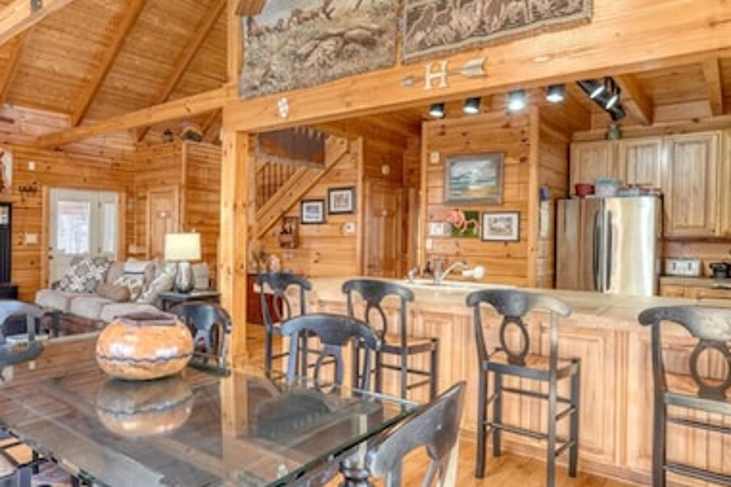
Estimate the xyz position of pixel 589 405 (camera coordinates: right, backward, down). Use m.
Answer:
(1.21, -3.23, 0.90)

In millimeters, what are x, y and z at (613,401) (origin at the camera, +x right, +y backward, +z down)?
(1305, -3165, 855)

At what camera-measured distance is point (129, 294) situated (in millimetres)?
5909

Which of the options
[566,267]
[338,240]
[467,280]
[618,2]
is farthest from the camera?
[338,240]

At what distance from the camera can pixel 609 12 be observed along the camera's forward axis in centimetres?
300

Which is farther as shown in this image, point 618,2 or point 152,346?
point 618,2

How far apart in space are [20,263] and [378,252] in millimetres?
5363

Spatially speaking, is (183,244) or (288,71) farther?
(183,244)

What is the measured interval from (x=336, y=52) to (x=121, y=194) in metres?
6.39

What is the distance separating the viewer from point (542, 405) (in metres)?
3.39

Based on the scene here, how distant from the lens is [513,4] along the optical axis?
323 centimetres

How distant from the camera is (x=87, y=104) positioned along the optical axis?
767 centimetres

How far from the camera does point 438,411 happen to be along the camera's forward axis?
3.96 ft

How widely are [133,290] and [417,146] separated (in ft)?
15.8

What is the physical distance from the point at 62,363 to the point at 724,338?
2.77m

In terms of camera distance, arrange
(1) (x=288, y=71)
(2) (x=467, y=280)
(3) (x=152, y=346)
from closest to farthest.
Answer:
(3) (x=152, y=346), (1) (x=288, y=71), (2) (x=467, y=280)

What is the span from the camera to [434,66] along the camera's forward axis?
3511 millimetres

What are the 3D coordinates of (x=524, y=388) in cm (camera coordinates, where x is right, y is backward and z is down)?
(92, -341, 86)

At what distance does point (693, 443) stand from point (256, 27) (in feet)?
13.2

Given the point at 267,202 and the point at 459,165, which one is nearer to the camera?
the point at 459,165

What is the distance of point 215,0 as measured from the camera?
24.5 ft

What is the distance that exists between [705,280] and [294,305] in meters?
4.16

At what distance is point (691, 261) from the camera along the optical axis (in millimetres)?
6466
